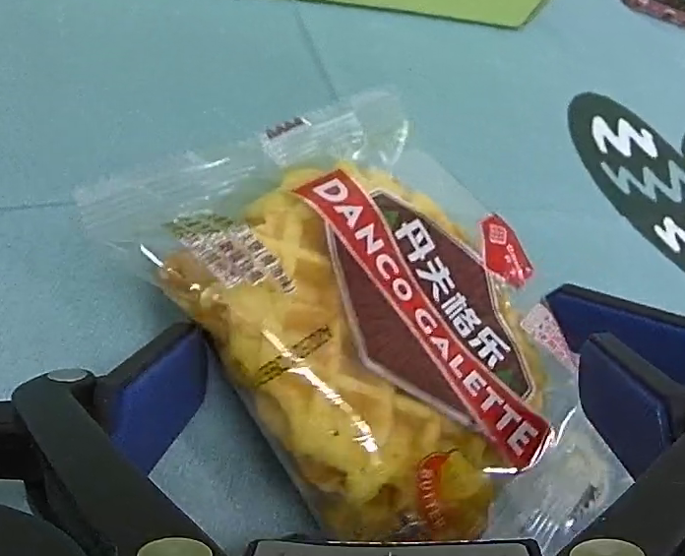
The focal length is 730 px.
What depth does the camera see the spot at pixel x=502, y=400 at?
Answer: 0.145 meters
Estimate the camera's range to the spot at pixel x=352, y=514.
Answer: 0.136 meters
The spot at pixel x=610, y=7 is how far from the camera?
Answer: 0.396 meters
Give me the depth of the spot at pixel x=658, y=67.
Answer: 0.376 meters
